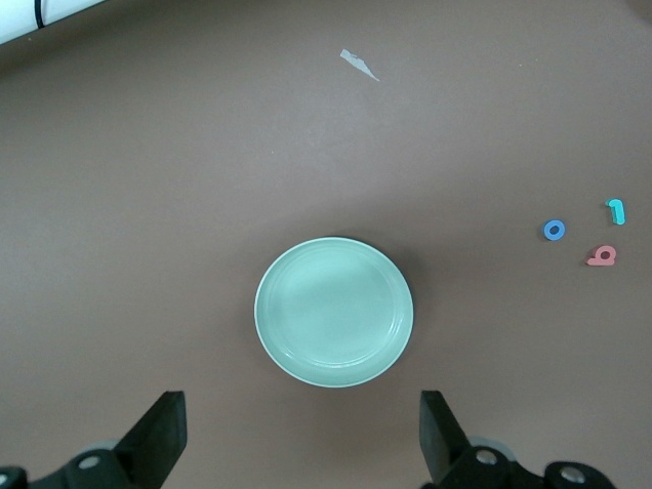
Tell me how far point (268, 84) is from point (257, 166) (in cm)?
9.6

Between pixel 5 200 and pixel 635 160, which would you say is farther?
pixel 5 200

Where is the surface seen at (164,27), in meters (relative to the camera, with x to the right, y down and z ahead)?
(-0.188, -0.253, 0.463)

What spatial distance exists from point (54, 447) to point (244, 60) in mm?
603

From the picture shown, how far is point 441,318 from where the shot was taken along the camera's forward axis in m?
0.509

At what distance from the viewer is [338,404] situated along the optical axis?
0.539 m

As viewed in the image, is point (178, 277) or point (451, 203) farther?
point (178, 277)

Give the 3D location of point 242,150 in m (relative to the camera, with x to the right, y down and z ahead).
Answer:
(-0.101, -0.114, 0.484)

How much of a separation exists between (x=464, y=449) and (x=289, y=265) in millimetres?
395

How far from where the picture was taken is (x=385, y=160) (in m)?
0.478

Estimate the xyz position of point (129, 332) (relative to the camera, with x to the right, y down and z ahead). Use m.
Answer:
(-0.266, 0.120, 0.536)

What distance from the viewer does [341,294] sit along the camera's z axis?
50.4cm

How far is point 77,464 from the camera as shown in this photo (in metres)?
0.102

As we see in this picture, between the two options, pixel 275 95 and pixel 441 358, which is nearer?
pixel 275 95

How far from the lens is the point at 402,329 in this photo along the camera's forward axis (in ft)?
1.624

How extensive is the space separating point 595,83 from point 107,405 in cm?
75.1

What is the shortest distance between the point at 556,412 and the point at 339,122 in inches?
18.75

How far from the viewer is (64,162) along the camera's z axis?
1.632ft

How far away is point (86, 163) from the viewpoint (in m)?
0.496

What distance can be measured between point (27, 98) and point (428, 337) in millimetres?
581

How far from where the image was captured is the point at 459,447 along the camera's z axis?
11.2 cm
